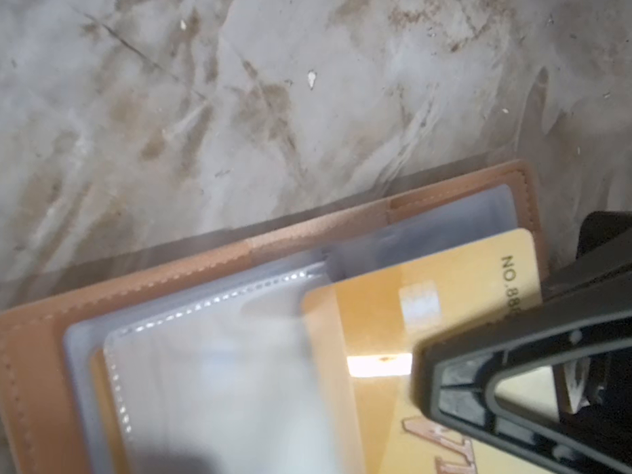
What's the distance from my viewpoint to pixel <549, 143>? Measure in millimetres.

About 182 millimetres.

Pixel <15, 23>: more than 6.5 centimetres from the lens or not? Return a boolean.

true

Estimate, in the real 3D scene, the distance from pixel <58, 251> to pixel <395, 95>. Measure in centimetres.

They're about 10.1 centimetres apart.

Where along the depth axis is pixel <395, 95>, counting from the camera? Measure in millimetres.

142 millimetres from the camera.

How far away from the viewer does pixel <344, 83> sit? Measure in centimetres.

Its depth is about 13.1 centimetres.

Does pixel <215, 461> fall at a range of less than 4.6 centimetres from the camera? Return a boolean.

false

